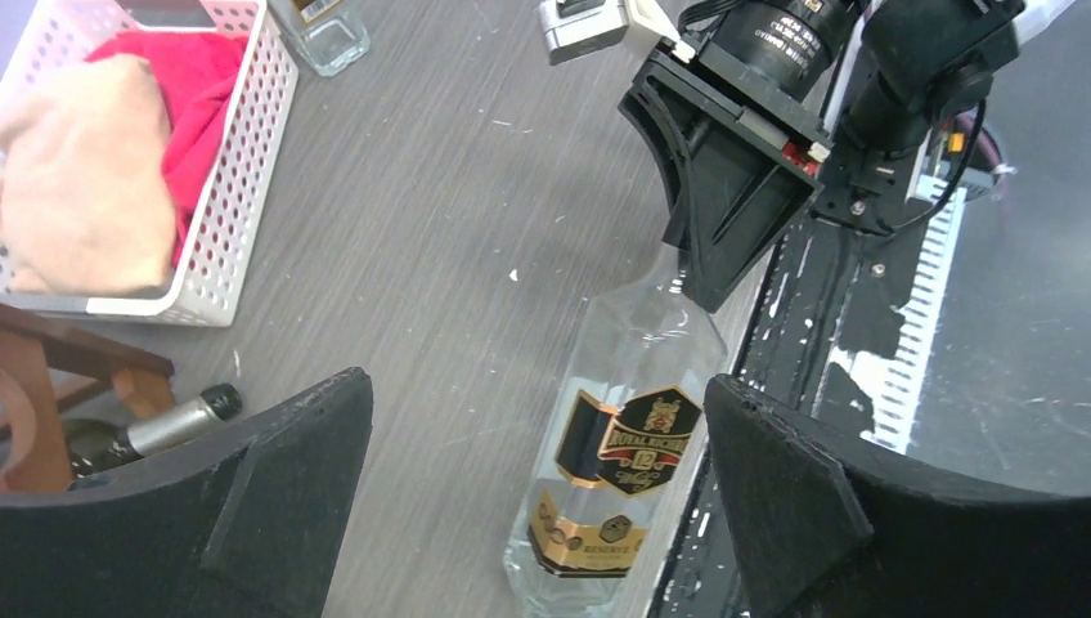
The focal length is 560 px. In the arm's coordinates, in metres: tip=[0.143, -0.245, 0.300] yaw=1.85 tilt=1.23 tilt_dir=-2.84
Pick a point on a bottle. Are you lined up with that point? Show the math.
Bottle: pixel (649, 354)
Where the gripper would land if lowered vertically: (562, 452)
Gap right in the picture ≈ 0.047 m
Gap up in the picture ≈ 0.044 m
Picture right, in the arm's axes = (cos(yaw), sin(yaw)) = (cos(1.85), sin(1.85)) = (-0.276, 0.961)
Picture up, in the arm's axes = (-sin(yaw), cos(yaw)) = (-0.961, -0.276)
Move = gap right · picture right + gap up · picture up = 0.047 · (-0.276, 0.961) + 0.044 · (-0.961, -0.276) = (-0.055, 0.033) m
Goal = tip + move = (0.143, -0.245) + (-0.055, 0.033) = (0.088, -0.212) m
Length of the move = √((-0.055)² + 0.033²) = 0.064 m
Lined up (within 0.02 m)? 0.064 ≥ 0.02, so no
